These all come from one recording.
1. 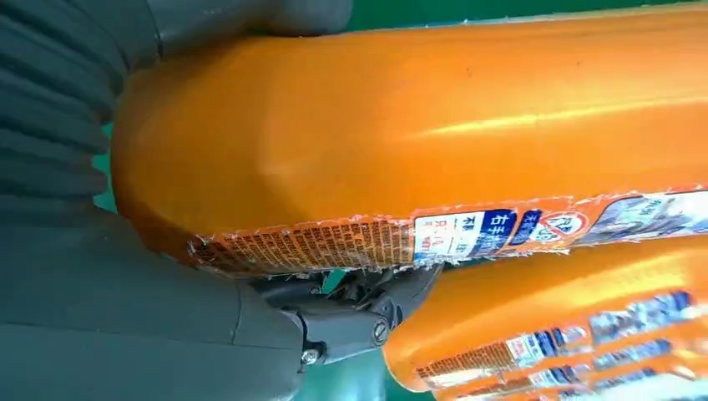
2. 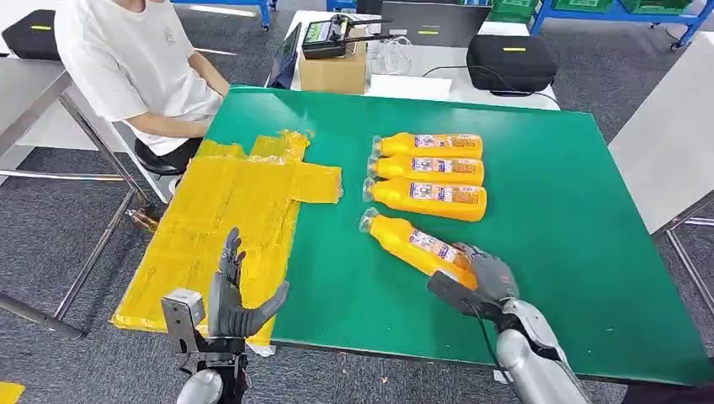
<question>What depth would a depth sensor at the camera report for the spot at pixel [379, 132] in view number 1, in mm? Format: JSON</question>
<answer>{"value_mm": 89}</answer>
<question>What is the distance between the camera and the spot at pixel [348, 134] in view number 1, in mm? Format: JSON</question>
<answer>{"value_mm": 90}</answer>
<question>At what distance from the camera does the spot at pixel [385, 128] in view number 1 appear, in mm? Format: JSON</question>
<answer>{"value_mm": 89}</answer>
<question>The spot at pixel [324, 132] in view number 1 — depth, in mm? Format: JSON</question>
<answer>{"value_mm": 91}</answer>
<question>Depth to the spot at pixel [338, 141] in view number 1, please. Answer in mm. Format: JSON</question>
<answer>{"value_mm": 91}</answer>
